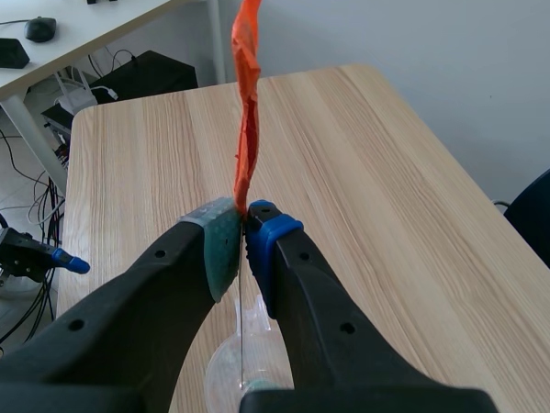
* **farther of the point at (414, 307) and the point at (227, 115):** the point at (227, 115)
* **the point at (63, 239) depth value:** 48 cm
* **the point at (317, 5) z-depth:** 103 cm
